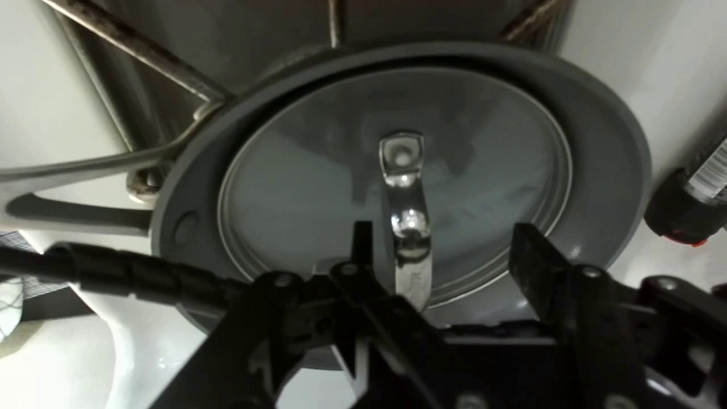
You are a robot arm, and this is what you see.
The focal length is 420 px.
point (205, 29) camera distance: 18.4 centimetres
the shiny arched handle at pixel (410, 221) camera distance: 14.5 centimetres
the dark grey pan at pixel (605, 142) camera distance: 15.2 centimetres
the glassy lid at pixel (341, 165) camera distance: 16.1 centimetres
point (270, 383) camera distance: 9.7 centimetres
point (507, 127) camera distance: 15.4 centimetres
